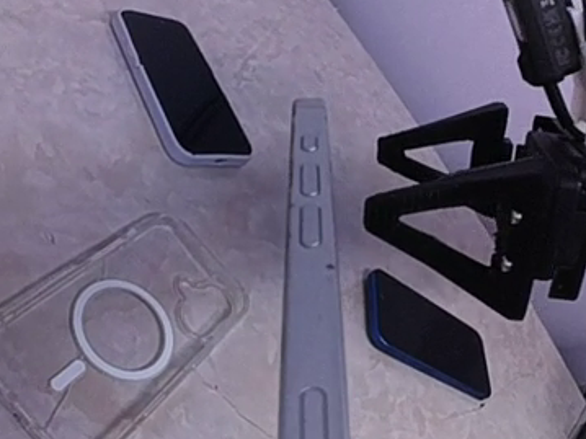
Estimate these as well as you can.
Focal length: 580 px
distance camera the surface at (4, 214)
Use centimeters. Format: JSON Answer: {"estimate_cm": 26.5}
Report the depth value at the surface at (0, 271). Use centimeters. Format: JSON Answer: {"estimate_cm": 24.6}
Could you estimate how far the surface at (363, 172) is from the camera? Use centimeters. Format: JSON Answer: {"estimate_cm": 55.0}
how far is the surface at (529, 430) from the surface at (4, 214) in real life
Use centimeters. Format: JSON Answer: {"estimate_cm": 47.2}
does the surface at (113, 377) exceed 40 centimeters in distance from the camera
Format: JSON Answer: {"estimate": false}
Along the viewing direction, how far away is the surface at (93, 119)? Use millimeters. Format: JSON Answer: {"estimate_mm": 347}
